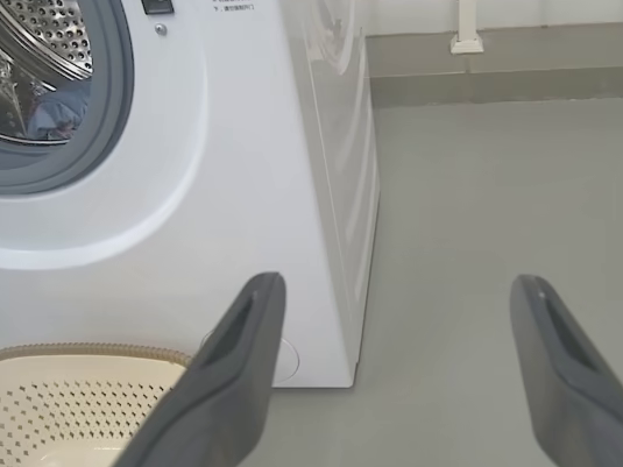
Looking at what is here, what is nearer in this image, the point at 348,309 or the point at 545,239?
the point at 348,309

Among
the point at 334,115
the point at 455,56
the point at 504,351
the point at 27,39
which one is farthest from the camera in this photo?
the point at 455,56

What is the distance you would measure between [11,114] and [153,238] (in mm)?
316

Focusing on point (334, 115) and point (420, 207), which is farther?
point (420, 207)

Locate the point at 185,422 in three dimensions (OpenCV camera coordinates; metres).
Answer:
(-0.017, 0.025, 0.078)

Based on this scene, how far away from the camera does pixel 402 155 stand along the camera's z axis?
43.83 inches

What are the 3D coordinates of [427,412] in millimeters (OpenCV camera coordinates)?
(134, 209, 653)

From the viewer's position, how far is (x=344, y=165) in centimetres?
62.7

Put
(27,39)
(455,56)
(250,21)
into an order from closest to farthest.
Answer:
(250,21), (27,39), (455,56)

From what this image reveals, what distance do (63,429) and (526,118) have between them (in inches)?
38.49

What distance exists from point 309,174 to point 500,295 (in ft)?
1.348

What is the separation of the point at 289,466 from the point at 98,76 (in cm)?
43.6

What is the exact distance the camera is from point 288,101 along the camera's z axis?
0.456m

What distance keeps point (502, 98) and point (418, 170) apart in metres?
0.336

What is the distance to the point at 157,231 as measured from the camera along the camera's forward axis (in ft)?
1.840

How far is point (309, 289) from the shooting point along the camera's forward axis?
578 millimetres

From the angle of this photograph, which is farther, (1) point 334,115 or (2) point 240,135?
(1) point 334,115

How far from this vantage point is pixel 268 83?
0.448 metres

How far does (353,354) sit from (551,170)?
22.24 inches

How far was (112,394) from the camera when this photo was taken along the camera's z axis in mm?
668

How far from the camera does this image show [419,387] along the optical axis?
68.2 cm

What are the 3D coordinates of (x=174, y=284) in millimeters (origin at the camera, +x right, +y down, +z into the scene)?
(-139, 52, 604)

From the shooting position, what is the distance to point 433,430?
632 mm
